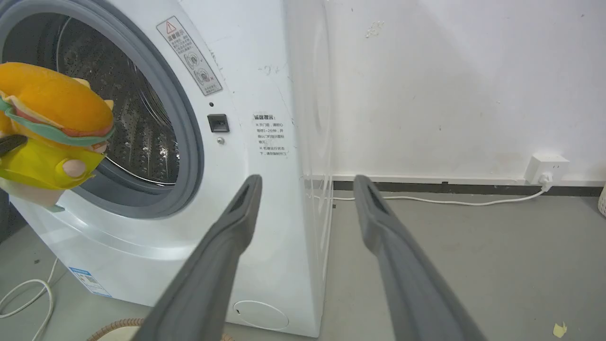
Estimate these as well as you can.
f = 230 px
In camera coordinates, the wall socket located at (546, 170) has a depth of seventy-one centimetres.
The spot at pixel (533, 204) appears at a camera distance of seventy-four centimetres.
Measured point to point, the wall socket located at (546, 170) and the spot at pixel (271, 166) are ninety-three centimetres apart.
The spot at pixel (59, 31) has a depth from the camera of thirty-four centimetres.
